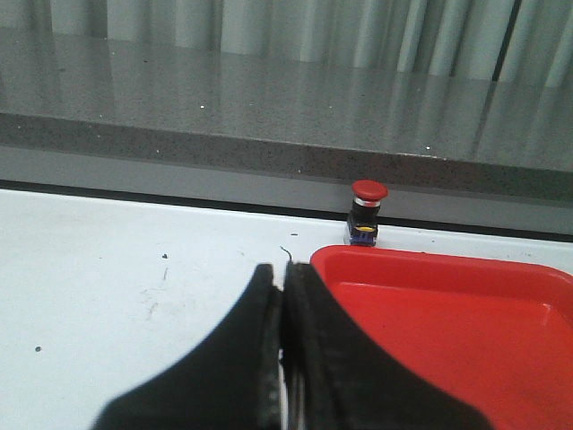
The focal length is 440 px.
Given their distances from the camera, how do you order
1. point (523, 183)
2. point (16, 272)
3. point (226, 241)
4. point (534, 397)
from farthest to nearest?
point (523, 183)
point (226, 241)
point (16, 272)
point (534, 397)

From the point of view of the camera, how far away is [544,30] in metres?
1.074

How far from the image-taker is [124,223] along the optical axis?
49.6 centimetres

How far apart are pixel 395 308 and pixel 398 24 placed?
2.920 ft

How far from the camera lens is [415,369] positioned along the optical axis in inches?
13.46

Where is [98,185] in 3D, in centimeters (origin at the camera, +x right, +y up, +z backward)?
(-23.3, 3.7, -54.6)

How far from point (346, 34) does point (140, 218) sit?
0.797 metres

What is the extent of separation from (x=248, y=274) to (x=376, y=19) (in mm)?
859

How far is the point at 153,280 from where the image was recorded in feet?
1.344

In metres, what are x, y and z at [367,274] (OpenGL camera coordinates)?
(0.078, -0.057, -0.431)

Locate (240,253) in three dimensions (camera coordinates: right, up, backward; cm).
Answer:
(-4.8, -4.0, -46.5)

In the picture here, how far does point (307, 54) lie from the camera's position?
1092 mm

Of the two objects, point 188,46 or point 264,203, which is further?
point 188,46

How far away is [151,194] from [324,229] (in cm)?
22.0

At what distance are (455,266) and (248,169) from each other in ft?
0.827

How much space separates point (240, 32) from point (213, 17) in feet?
0.287

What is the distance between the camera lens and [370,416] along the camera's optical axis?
0.196 ft

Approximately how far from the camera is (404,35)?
3.519 ft

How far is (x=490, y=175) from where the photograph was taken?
0.518 metres

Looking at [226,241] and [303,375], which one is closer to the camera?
[303,375]

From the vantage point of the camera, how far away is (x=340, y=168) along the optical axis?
521 mm

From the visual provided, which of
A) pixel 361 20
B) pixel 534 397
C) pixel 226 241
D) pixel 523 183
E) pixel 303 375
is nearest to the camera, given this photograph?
pixel 303 375

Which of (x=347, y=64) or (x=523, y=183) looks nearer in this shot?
(x=523, y=183)
